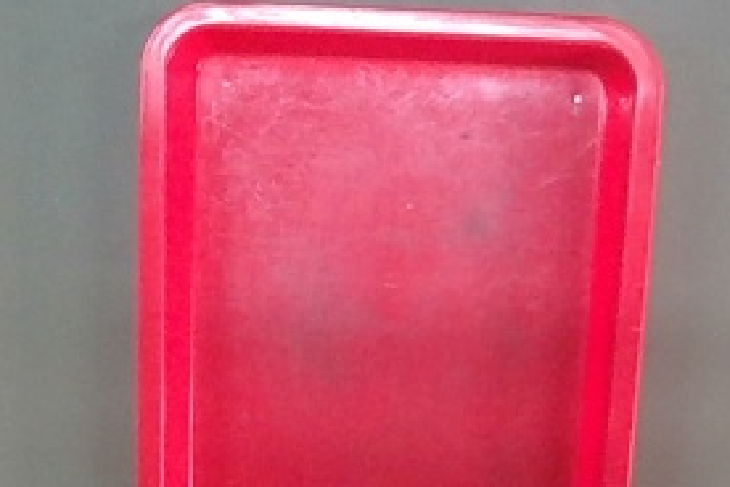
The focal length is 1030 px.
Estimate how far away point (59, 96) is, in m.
0.553
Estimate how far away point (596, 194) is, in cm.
55.4
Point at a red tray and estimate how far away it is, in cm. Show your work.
Position in the image: (395, 202)
Opposite edges: (142, 309), (642, 329)
Apparent size = √((642 - 142)² + (329 - 309)²) = 500 px
True size ≈ 26.4 cm
Distance from the camera = focal length × true size / apparent size = 1030 × 26.4 / 500 = 54.4 cm
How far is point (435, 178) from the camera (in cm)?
55.5
